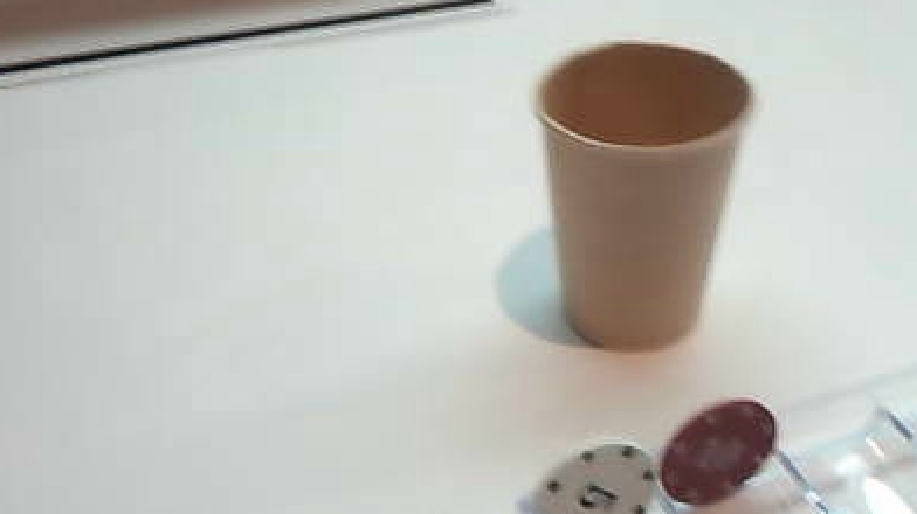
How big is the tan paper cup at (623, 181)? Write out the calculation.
Real size ~ 10.6 cm
Edges: (585, 336), (657, 46)
Size in the image = sqrt((657 - 585)**2 + (336 - 46)**2) = 299 px
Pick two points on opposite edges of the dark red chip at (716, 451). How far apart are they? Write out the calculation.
Real size ~ 3.7 cm
Edges: (672, 496), (761, 407)
Size in the image = sqrt((761 - 672)**2 + (496 - 407)**2) = 126 px
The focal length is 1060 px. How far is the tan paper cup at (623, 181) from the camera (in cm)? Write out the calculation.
Distance from the camera = focal length * real size / size in the image = 1060 * 10.6 / 299 = 37.6 cm
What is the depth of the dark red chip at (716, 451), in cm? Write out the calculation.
Distance from the camera = focal length * real size / size in the image = 1060 * 3.7 / 126 = 31.1 cm
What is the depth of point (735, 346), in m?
0.375
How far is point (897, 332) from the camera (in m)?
0.381
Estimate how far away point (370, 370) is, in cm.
36.6
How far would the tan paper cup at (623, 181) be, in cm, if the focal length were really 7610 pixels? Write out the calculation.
Distance from the camera = focal length * real size / size in the image = 7610 * 10.6 / 299 = 269.8 cm
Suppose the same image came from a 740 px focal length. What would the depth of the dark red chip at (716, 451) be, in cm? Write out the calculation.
Distance from the camera = focal length * real size / size in the image = 740 * 3.7 / 126 = 21.7 cm
